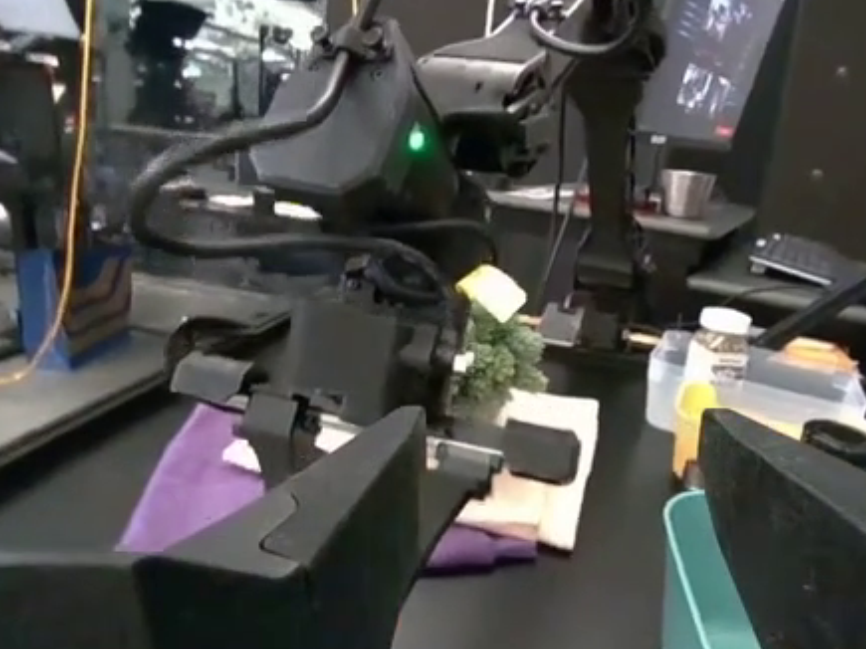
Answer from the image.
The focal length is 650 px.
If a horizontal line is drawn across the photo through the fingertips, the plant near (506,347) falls above it.
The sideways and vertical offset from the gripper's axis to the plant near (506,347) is 0.002 m to the right and 0.117 m down.
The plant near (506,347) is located 0.356 m from the end effector's fingertips.
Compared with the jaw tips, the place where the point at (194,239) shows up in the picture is higher.
